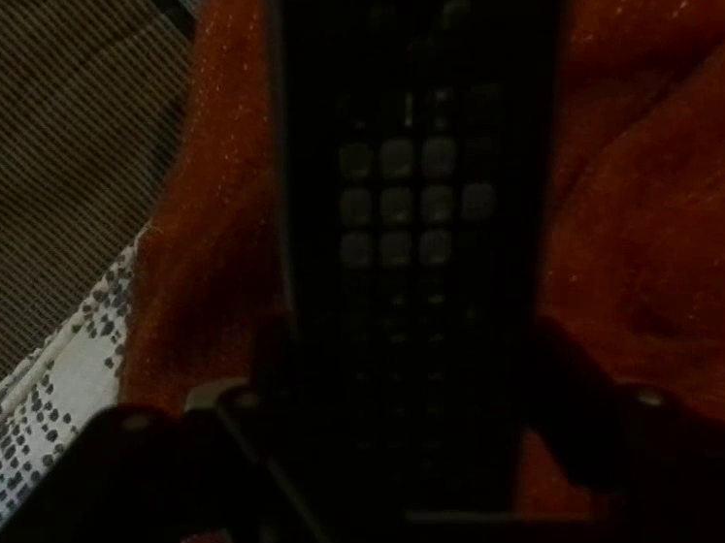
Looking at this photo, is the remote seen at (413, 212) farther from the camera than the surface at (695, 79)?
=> no
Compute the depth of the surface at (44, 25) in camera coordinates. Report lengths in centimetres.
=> 39.8
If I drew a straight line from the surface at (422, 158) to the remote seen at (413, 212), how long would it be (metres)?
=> 0.010
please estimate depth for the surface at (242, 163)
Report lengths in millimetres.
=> 290
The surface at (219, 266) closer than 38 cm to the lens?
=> yes
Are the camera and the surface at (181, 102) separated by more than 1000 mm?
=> no
